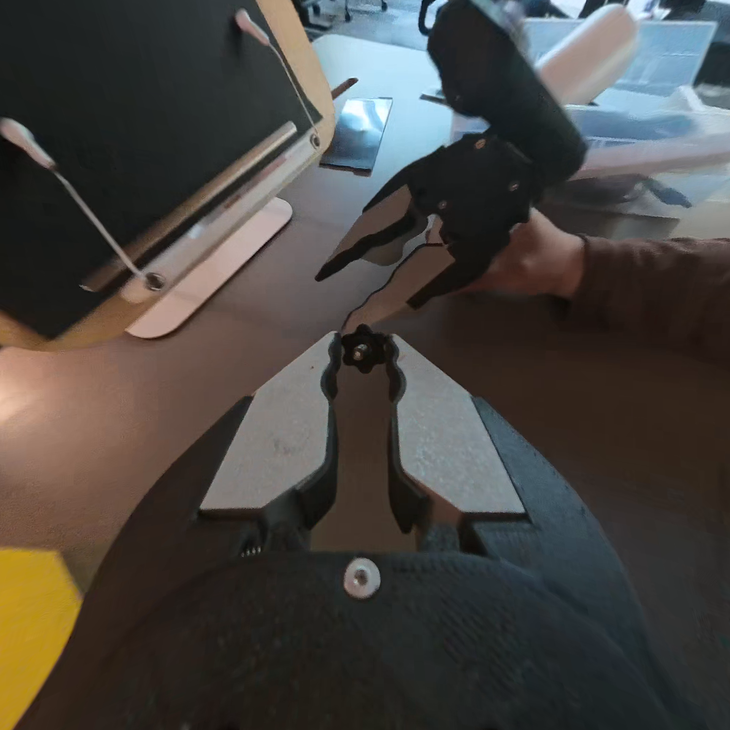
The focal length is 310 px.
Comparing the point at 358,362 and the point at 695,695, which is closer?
the point at 358,362

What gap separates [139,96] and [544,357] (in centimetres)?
35.0

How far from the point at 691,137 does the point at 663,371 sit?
216mm

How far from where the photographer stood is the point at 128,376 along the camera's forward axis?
26.9cm

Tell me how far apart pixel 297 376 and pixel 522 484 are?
71mm

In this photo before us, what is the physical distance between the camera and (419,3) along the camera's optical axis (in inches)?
112.23

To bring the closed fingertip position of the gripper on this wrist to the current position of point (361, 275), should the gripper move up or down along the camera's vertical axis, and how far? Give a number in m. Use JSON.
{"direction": "up", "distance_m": 0.079}

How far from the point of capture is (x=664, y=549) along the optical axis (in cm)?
19.7

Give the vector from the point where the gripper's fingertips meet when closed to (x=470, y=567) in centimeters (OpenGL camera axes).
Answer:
(1.8, -4.8, 10.1)

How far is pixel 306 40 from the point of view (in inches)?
11.02

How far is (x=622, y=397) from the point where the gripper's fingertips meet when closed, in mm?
233

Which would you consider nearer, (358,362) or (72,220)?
(358,362)

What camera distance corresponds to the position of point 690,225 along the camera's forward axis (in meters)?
0.339

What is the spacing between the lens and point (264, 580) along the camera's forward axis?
4.9cm

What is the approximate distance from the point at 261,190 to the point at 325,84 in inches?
6.02

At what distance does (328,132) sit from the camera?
1.008 ft

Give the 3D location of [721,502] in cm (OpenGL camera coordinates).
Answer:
(24.3, -9.4, -20.9)

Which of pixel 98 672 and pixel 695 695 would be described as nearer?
pixel 98 672

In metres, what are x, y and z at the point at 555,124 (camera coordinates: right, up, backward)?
(0.093, 0.117, -0.149)

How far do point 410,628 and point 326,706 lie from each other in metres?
0.014

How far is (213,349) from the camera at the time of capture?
11.06 inches

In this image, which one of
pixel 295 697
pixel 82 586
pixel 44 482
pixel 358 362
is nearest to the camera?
pixel 295 697

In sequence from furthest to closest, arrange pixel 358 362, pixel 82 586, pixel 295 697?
1. pixel 82 586
2. pixel 358 362
3. pixel 295 697

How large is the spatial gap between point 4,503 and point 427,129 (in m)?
0.613

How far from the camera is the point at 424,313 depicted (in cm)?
29.3

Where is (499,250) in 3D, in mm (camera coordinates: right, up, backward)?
(83, 71, -191)

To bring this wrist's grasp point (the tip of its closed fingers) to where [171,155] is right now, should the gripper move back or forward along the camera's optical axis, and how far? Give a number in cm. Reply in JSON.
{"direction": "forward", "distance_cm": 5.8}
